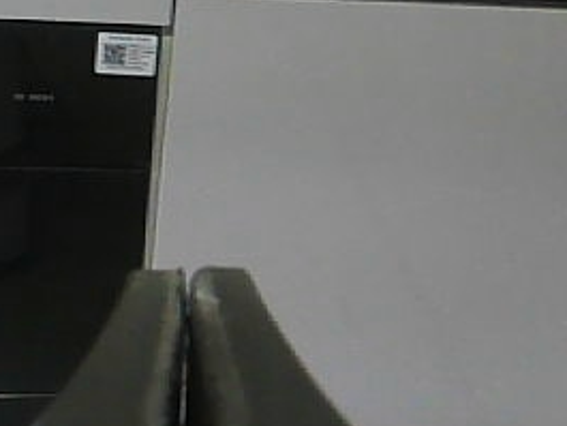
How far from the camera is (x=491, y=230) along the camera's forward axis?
82.6cm

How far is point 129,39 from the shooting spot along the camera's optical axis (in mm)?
693

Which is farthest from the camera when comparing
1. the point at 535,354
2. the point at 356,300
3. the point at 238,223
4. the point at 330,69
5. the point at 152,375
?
the point at 535,354

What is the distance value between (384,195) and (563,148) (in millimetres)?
133

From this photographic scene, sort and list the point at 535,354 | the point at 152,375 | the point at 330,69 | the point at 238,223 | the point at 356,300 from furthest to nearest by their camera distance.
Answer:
the point at 535,354 → the point at 356,300 → the point at 238,223 → the point at 330,69 → the point at 152,375

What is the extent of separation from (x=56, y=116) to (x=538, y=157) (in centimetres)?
34.7

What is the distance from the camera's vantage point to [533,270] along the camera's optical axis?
0.855 metres

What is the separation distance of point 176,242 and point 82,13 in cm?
19.5

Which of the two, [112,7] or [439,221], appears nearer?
[112,7]

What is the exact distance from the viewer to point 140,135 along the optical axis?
0.735 m

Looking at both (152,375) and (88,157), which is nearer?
(152,375)

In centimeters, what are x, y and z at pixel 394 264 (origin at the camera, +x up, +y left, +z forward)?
(-3.8, -8.3, 83.0)

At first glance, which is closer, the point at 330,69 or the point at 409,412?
the point at 330,69

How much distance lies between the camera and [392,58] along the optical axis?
73.0cm

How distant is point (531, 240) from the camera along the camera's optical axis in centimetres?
83.9

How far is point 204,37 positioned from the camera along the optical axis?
0.698 m

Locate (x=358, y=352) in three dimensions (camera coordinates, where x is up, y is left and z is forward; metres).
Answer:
(-0.108, -0.058, 0.874)

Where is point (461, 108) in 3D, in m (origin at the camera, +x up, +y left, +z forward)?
(0.074, -0.124, 0.761)

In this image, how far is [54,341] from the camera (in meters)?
0.834

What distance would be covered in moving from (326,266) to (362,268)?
0.028 m

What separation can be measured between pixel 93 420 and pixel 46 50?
62.7 centimetres

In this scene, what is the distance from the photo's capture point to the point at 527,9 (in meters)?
0.723

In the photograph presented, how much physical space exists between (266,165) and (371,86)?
0.093 meters
